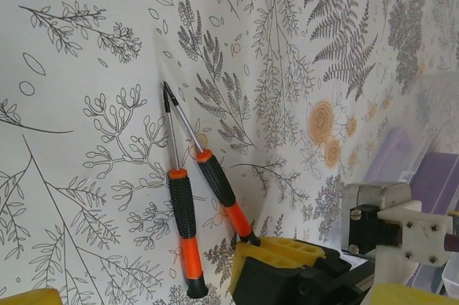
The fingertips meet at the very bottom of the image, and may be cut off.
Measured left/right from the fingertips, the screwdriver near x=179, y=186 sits 0.8 inches left.
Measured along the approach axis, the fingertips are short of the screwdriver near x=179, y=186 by 4.1 inches.
